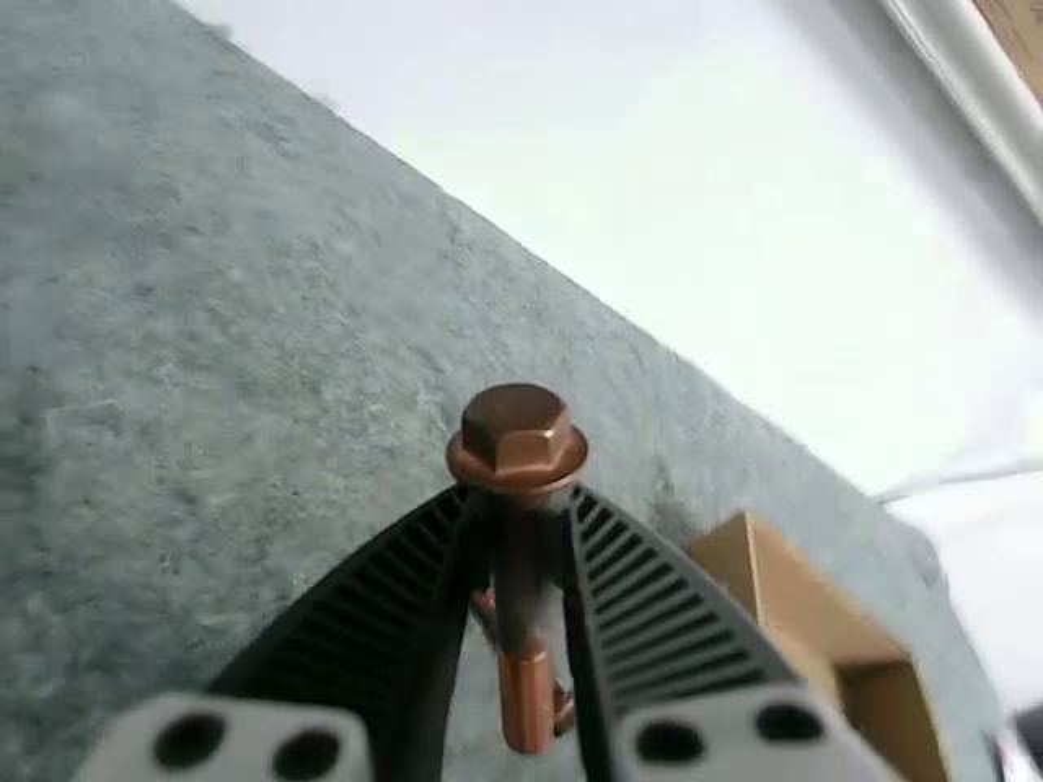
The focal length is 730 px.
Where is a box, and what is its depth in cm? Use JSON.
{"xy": [827, 639], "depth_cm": 42.5}
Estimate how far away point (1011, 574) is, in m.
0.84
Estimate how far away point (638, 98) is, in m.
0.43
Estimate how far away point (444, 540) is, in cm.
11.2
